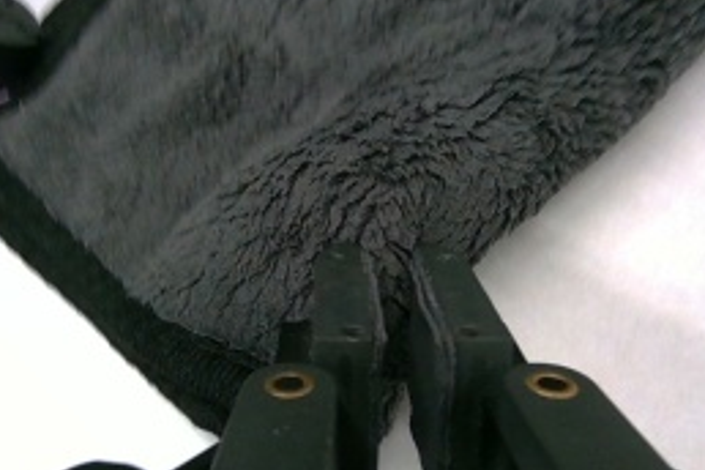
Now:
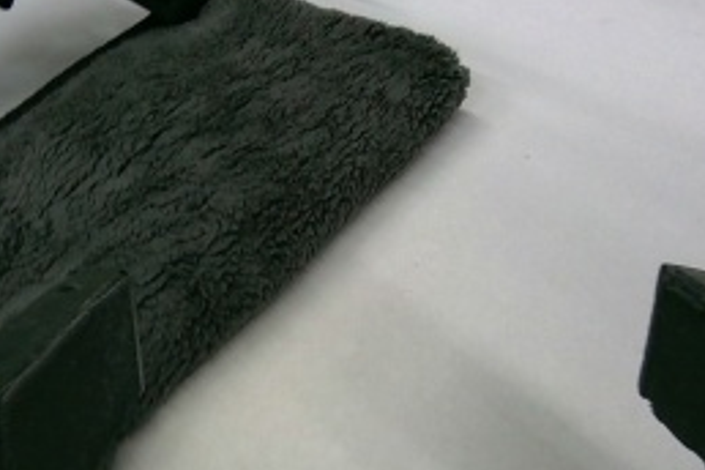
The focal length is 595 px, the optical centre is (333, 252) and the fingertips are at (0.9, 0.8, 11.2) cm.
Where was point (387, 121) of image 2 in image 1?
out of view
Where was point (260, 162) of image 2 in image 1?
out of view
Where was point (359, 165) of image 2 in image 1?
out of view
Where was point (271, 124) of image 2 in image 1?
out of view
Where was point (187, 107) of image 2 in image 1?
out of view
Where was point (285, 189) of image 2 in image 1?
out of view
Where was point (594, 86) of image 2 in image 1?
out of view
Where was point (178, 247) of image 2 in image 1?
[506, 60]
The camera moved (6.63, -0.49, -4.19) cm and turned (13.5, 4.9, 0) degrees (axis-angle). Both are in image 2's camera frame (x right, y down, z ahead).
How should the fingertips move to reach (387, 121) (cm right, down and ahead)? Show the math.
In image 1: out of view, so can't triangulate
Depth by eye: about 18.6 cm
Right of the camera = (x - centre x) * depth / focal length = (387 - 333) * 18.6 / 595 = 1.7 cm
Down from the camera = (y - centre y) * depth / focal length = (121 - 252) * 18.6 / 595 = -4.1 cm
From the fingertips = (right, down, depth) - fingertips = (1.7, -4.1, 18.6) - (0.9, 0.8, 11.2) = (0.8, -4.9, 7.4) cm
Between the fingers? no
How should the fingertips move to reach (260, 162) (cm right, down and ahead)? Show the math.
In image 1: out of view, so can't triangulate
Depth by eye: about 18.6 cm
Right of the camera = (x - centre x) * depth / focal length = (260 - 333) * 18.6 / 595 = -2.3 cm
Down from the camera = (y - centre y) * depth / focal length = (162 - 252) * 18.6 / 595 = -2.8 cm
From the fingertips = (right, down, depth) - fingertips = (-2.3, -2.8, 18.6) - (0.9, 0.8, 11.2) = (-3.2, -3.6, 7.4) cm
Between the fingers? no
